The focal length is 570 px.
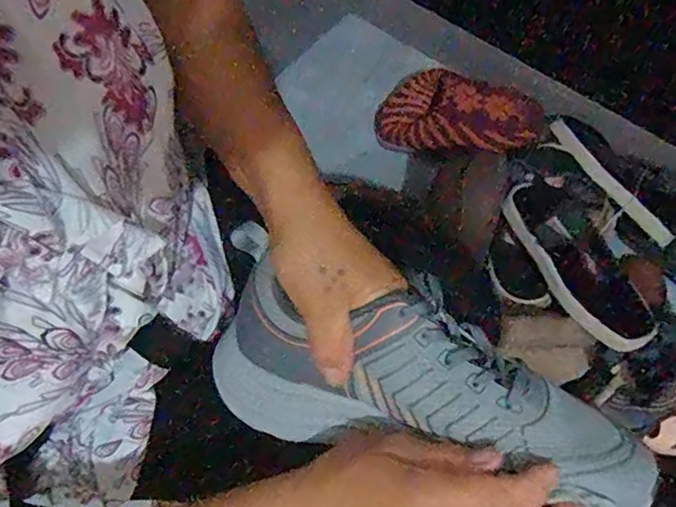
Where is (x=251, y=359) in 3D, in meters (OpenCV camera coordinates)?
(-0.055, 0.068, 0.363)

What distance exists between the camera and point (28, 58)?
0.812 ft

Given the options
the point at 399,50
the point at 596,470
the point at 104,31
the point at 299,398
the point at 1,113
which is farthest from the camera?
the point at 399,50

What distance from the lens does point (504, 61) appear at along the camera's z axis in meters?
0.763

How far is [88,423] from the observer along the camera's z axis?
0.399 meters

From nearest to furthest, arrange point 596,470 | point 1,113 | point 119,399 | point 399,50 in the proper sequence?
point 1,113 → point 596,470 → point 119,399 → point 399,50

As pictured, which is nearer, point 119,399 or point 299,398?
point 299,398

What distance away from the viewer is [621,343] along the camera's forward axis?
601mm

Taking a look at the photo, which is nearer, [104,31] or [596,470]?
[104,31]

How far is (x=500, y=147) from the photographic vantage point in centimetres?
75.2

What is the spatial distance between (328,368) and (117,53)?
200 millimetres

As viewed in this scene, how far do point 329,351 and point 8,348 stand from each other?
0.159 m

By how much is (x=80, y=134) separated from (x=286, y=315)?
0.149m

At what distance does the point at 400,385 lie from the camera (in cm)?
32.2

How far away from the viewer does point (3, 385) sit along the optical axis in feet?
0.864

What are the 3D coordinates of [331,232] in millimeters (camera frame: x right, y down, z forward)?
(-4, -12, 317)

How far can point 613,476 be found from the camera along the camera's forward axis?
308 millimetres

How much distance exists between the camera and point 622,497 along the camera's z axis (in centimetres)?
30.4

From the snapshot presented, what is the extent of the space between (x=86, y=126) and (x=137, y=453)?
9.34 inches

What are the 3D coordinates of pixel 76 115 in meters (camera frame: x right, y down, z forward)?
(-0.126, -0.067, 0.273)

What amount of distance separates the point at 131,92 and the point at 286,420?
212 millimetres

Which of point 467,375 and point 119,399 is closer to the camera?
point 467,375

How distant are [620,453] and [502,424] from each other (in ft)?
0.226
